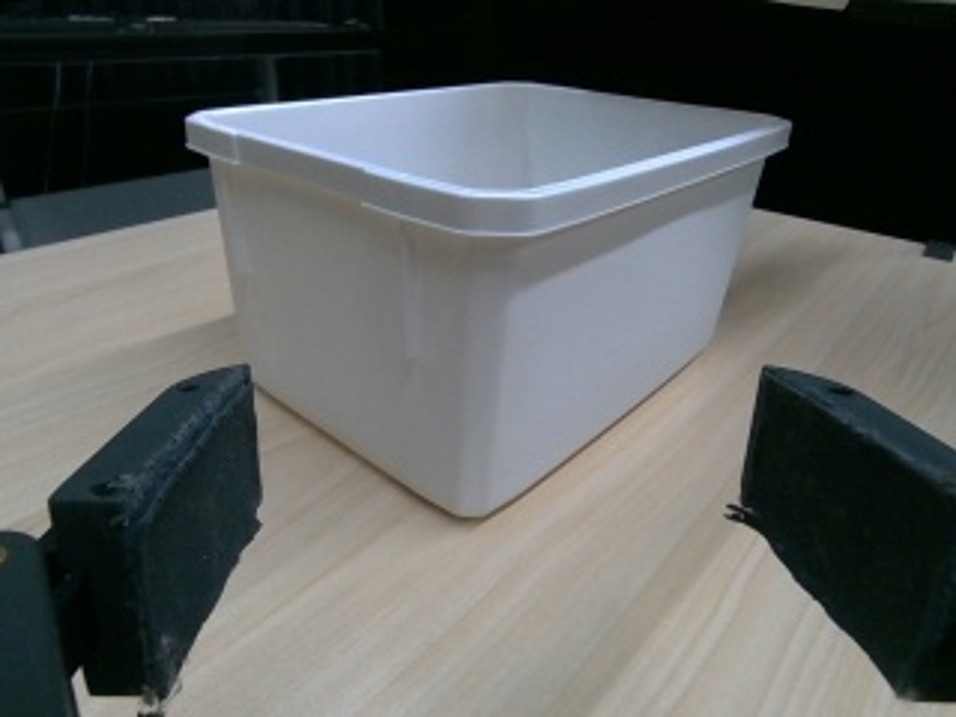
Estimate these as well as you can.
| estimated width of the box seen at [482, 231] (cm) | 25 |
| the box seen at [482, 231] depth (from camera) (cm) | 18 |
